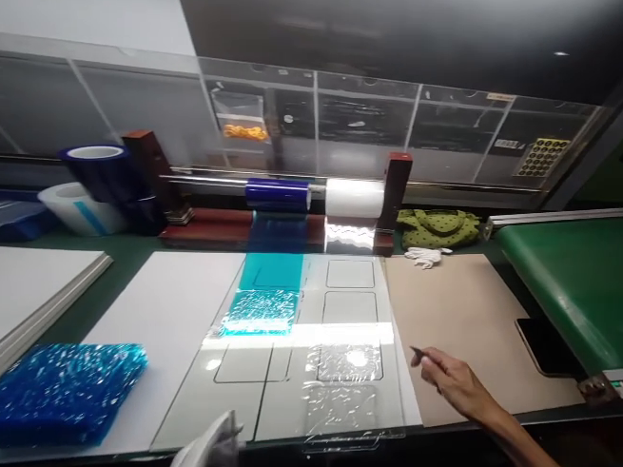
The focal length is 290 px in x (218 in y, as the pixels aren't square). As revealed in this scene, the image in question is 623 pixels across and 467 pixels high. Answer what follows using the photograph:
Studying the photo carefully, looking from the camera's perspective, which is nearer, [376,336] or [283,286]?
[376,336]

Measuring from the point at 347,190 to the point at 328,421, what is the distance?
1.852ft

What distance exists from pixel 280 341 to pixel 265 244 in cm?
29.7

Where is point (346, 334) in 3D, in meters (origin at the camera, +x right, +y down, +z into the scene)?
(0.072, 0.264, 0.574)

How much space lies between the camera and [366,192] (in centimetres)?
67.2

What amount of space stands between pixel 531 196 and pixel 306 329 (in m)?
0.782

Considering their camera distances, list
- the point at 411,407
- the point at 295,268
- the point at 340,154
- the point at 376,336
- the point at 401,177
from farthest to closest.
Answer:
the point at 340,154, the point at 295,268, the point at 401,177, the point at 376,336, the point at 411,407

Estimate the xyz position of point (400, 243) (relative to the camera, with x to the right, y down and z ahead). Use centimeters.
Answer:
(25.3, 3.8, 80.4)

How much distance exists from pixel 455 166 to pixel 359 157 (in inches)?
10.65

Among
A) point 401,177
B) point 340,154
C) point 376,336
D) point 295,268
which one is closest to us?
point 376,336

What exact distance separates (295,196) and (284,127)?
212mm

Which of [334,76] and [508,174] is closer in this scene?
[334,76]

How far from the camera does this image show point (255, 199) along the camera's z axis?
2.333ft

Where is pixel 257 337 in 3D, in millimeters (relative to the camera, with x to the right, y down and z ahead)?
(-95, 261, 587)

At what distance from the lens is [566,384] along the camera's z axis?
0.444 m

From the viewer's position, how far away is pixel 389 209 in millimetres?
691

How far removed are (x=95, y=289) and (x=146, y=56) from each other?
0.610m

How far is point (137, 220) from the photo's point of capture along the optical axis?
0.893 meters

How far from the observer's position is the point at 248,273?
71.8 centimetres

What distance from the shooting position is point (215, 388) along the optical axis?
0.517 m

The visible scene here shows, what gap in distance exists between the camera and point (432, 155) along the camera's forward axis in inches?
28.54

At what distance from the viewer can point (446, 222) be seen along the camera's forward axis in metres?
0.817

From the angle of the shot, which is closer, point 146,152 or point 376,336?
point 376,336
